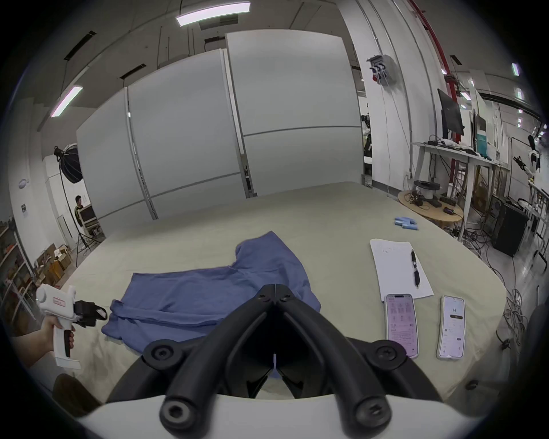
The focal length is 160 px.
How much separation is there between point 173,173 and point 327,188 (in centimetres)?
128.6

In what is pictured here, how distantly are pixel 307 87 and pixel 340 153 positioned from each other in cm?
69.5

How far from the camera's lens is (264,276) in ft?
1.328

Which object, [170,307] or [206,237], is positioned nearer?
[170,307]

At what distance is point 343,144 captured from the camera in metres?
1.380

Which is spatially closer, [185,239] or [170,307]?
[170,307]

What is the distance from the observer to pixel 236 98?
106.9 cm

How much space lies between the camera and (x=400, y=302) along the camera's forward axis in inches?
10.26

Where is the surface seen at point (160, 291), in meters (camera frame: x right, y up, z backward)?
(-0.345, -0.216, -0.386)

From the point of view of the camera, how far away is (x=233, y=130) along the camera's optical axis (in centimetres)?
119.3

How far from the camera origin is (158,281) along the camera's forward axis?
0.424 meters

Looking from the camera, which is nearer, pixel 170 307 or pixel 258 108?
pixel 170 307

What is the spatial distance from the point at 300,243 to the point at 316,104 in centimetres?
131.9

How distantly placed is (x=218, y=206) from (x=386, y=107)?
2.252m

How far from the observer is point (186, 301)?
1.155 ft

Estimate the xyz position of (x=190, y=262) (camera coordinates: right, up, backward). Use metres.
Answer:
(-0.290, -0.148, -0.504)

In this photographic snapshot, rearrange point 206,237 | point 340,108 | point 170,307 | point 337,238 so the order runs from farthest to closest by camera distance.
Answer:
point 340,108
point 206,237
point 337,238
point 170,307

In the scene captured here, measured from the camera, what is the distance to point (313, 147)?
134.9cm

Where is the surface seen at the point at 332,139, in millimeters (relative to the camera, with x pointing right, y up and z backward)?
(550, 754, -1346)

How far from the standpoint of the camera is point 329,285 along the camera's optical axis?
35.7cm

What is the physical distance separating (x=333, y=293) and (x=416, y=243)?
0.355m

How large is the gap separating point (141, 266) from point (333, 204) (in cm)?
91.0

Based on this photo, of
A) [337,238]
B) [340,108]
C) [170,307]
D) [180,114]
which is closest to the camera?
[170,307]
